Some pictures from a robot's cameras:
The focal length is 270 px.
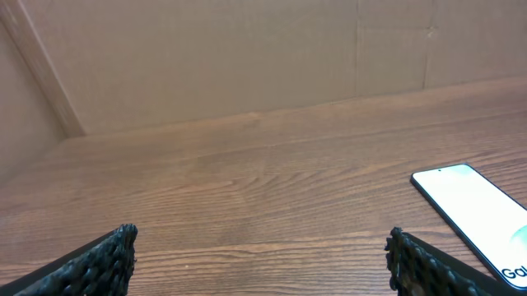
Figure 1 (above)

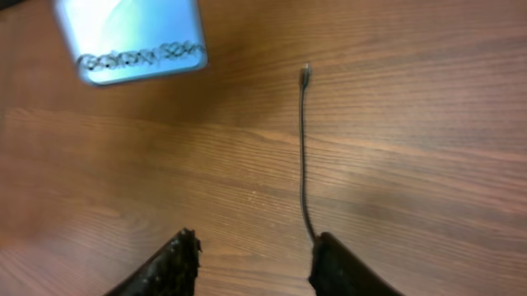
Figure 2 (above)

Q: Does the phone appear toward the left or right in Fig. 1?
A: Right
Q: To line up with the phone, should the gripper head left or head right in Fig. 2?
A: Left
